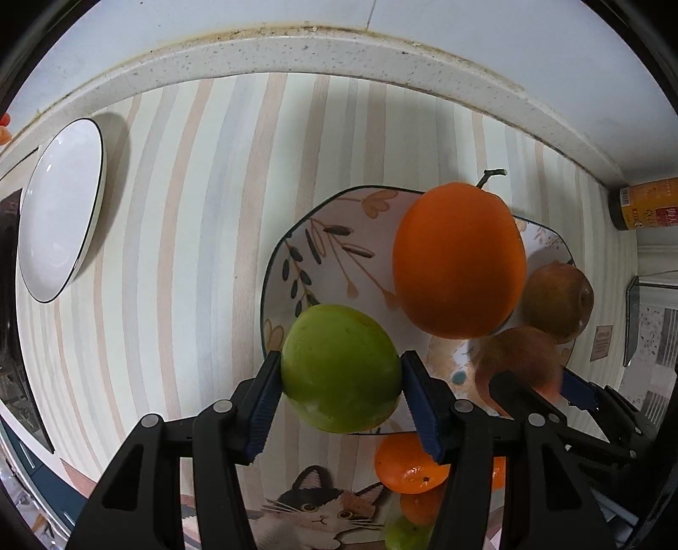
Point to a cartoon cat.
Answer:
(314,512)

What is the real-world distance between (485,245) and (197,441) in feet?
0.412

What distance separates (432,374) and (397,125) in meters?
0.190

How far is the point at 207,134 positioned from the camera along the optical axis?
0.504 ft

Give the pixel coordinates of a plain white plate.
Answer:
(59, 203)

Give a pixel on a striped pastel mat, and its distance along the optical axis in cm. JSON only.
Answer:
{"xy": [191, 212], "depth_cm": 15.7}

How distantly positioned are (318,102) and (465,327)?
18.4 centimetres

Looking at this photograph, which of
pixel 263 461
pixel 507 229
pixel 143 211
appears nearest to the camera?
pixel 507 229

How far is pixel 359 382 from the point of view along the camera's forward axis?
0.091 meters

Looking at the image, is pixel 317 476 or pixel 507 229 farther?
pixel 317 476

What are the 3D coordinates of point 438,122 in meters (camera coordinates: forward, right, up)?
(0.172, 0.081, 0.137)

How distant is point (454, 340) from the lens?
0.177m

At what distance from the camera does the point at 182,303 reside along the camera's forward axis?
0.161 metres

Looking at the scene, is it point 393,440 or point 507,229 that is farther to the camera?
point 393,440

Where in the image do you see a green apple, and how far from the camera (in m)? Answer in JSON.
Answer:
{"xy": [341, 375], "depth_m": 0.091}

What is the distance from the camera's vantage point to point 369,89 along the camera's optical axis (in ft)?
0.538

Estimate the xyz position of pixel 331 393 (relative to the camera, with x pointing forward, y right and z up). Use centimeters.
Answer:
(9.0, -0.3, -3.9)

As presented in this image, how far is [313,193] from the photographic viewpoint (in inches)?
6.56

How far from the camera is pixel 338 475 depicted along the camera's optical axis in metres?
0.183

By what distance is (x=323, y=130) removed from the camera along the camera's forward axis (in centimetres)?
16.4

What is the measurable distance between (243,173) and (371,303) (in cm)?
12.6
